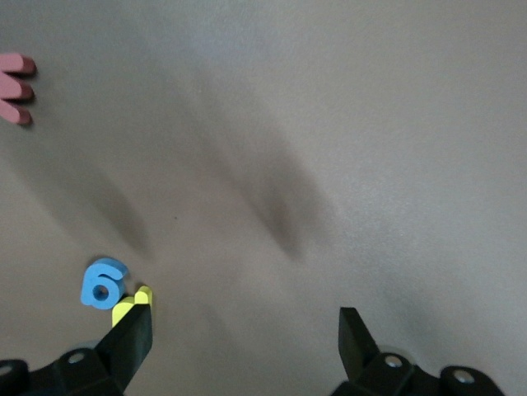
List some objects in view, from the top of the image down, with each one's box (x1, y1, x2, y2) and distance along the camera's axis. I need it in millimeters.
- pink foam piece: [0, 53, 36, 74], 162 mm
- pink foam piece: [0, 100, 31, 125], 169 mm
- blue number six: [81, 257, 128, 309], 195 mm
- yellow foam piece: [112, 285, 153, 327], 197 mm

